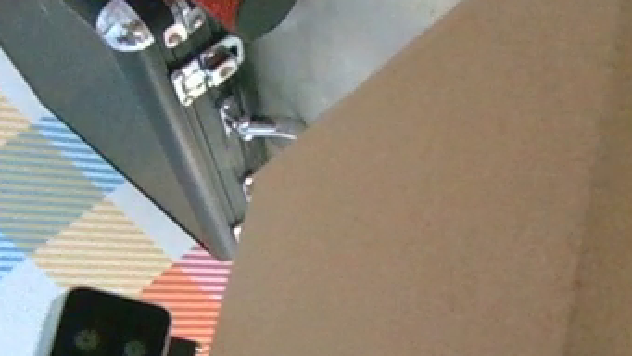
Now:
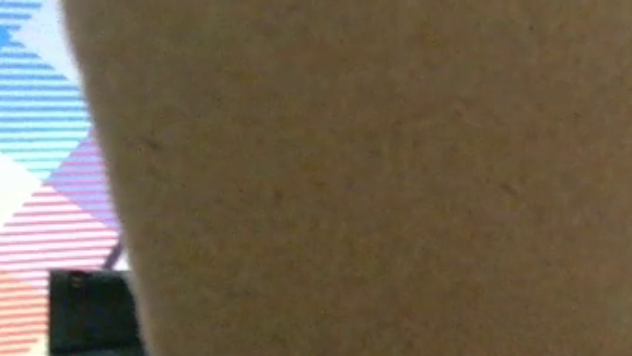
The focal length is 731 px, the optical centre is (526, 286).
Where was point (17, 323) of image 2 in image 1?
out of view
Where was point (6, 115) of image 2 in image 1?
out of view
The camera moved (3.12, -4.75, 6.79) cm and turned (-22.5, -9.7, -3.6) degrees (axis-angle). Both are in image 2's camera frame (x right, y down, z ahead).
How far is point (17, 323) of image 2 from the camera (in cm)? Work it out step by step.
Same point in image 1: out of view, so can't triangulate
Depth ≈ 67.4 cm
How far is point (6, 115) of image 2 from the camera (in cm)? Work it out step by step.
Same point in image 1: out of view, so can't triangulate
Depth ≈ 61.6 cm
